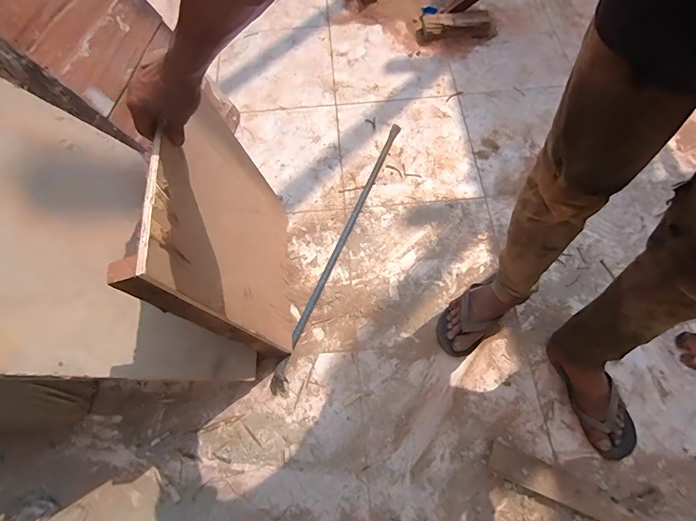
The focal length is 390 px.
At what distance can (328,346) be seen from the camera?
933 mm

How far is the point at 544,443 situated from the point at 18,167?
1055 millimetres

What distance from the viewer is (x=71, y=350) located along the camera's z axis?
0.551 meters

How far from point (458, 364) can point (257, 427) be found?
47.8cm

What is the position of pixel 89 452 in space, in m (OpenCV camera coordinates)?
(-0.554, 0.410, 0.829)

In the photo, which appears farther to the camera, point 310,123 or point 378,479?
point 310,123

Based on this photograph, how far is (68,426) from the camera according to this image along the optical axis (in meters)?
0.844

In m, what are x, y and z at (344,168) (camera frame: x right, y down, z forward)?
(-0.011, -0.277, 1.160)

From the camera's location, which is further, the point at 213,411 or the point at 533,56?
the point at 533,56

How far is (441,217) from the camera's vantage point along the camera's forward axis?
3.534ft

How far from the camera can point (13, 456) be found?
80.8 centimetres

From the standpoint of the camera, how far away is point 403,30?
1.407 meters

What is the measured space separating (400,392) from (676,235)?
0.588 meters

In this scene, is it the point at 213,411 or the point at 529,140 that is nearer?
the point at 213,411

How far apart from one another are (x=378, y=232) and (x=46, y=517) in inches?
37.19

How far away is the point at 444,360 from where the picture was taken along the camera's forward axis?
910 millimetres

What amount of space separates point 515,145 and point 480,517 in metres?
0.975

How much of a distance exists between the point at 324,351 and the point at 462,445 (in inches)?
14.36

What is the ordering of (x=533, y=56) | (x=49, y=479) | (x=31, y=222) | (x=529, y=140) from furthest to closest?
(x=533, y=56)
(x=529, y=140)
(x=49, y=479)
(x=31, y=222)

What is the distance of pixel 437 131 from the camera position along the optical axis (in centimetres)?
121.1

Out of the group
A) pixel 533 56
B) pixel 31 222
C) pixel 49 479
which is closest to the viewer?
pixel 31 222

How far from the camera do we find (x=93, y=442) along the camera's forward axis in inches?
32.89

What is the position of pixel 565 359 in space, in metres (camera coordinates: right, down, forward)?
(0.447, 0.203, 0.797)
